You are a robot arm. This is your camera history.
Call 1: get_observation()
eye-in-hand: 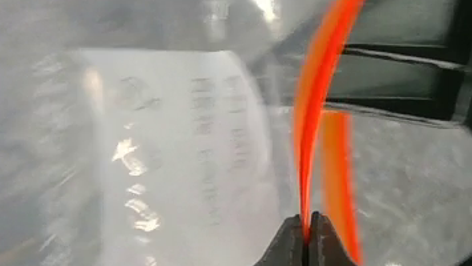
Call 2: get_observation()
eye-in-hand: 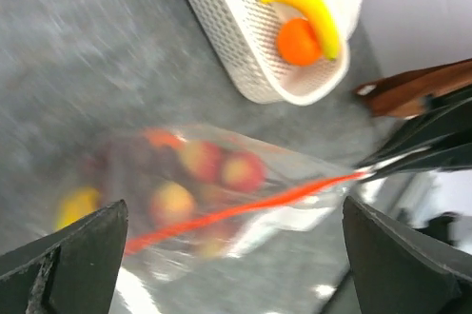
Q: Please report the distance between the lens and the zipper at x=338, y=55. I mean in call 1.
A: Close to 189 mm.
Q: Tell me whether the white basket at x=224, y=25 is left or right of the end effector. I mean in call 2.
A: The white basket at x=224, y=25? left.
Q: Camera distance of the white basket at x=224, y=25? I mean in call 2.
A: About 495 mm from the camera.
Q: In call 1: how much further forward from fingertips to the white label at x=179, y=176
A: Roughly 105 mm.
